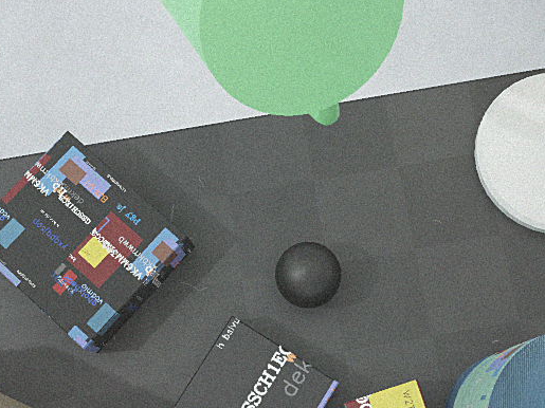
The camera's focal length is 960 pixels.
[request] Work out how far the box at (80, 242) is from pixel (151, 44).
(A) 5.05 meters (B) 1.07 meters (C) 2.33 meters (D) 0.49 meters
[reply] B
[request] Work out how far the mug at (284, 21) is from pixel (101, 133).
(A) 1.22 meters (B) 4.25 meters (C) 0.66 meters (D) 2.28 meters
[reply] A
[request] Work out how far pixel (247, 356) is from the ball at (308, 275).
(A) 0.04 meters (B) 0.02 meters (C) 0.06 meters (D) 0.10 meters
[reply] C
